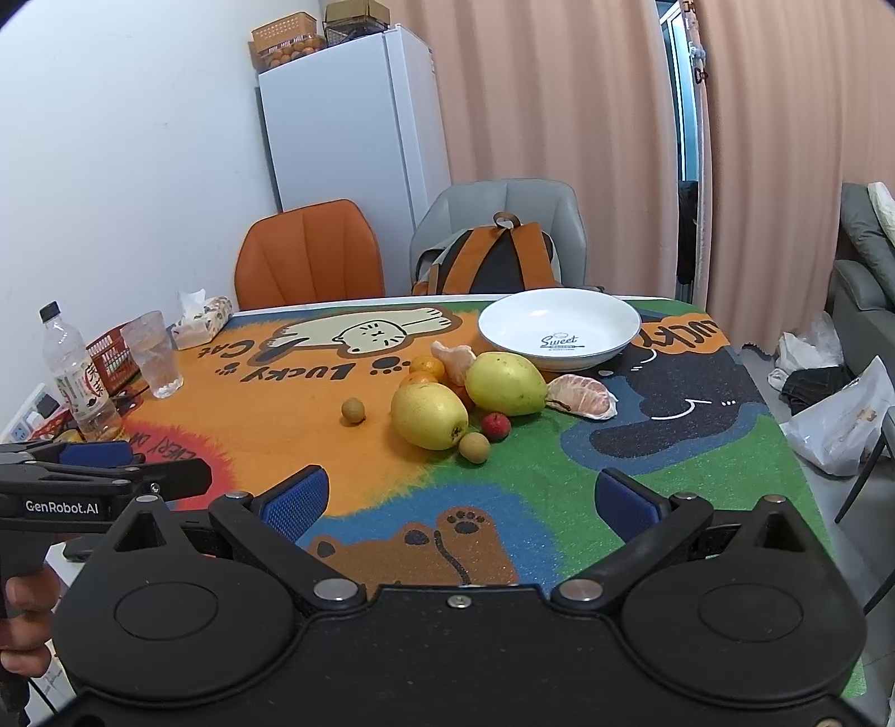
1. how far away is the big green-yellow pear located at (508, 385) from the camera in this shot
About 38.6 cm
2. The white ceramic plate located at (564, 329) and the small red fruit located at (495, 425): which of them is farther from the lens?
The white ceramic plate
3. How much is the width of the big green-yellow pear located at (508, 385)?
About 5.7 cm
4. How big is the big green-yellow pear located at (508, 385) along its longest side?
About 8.0 cm
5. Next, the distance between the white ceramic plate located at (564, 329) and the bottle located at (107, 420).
About 65.5 cm
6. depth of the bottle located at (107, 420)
About 41.8 cm
